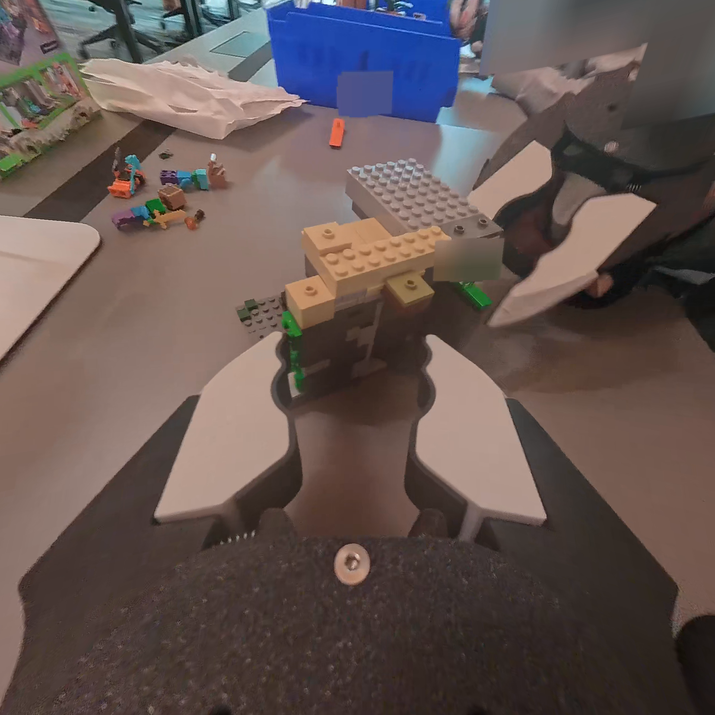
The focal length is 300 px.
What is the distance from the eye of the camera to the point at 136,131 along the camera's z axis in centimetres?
38.1

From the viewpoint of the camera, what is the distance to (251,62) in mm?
645

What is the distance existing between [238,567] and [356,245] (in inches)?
4.94

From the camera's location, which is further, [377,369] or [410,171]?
[377,369]

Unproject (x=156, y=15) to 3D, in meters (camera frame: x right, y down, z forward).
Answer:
(-2.307, -3.920, 3.438)

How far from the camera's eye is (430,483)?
68 millimetres

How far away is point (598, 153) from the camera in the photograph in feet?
0.521

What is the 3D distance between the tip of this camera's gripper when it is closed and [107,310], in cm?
19.7

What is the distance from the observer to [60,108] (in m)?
0.338

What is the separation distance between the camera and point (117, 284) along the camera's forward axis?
234 mm

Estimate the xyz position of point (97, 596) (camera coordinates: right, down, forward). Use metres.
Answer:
(-0.041, 0.038, 0.048)

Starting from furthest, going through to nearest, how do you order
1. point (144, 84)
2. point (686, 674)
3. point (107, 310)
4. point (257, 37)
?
point (257, 37)
point (144, 84)
point (107, 310)
point (686, 674)

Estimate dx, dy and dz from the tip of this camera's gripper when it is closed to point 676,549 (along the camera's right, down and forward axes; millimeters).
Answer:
(177, 115, 21)

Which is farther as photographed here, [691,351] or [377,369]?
[691,351]

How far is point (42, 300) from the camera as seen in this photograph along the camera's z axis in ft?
0.696

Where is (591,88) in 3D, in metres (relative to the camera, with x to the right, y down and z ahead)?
(0.128, -0.147, 0.164)

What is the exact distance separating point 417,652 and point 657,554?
208 millimetres

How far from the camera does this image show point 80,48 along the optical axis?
251.8 cm

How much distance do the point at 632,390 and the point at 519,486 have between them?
0.234m

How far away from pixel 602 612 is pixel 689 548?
0.648 ft

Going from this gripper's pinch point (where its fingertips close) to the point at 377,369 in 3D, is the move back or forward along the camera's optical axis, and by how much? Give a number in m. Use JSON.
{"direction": "forward", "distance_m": 0.066}

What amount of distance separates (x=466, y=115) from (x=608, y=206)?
0.548m

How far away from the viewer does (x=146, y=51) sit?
2671 millimetres

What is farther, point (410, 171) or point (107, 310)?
point (107, 310)

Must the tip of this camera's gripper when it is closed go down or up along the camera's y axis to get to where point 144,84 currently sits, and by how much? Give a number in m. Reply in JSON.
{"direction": "up", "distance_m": 0.351}

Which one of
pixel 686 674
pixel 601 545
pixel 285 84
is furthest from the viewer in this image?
pixel 285 84

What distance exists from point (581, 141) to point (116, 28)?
13.172 feet
